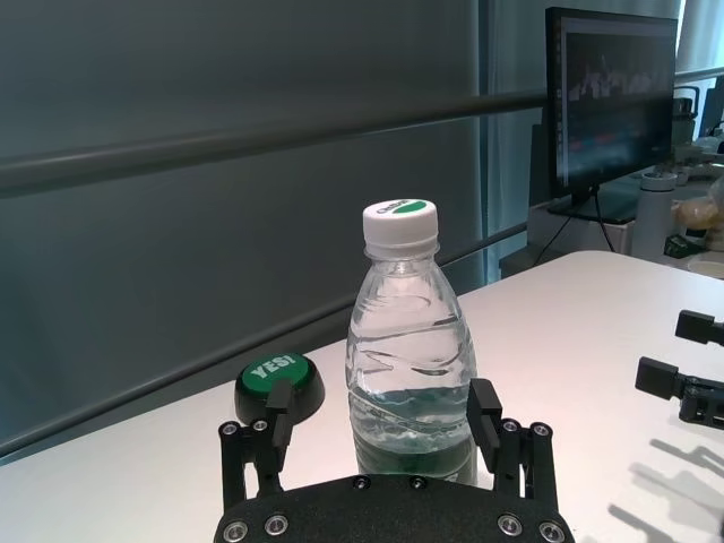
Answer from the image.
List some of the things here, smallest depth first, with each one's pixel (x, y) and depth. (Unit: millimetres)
1. clear plastic water bottle: [411, 362]; 192 mm
2. green button: [259, 378]; 418 mm
3. white tumbler: [654, 216]; 993 mm
4. black computer monitor: [611, 76]; 1026 mm

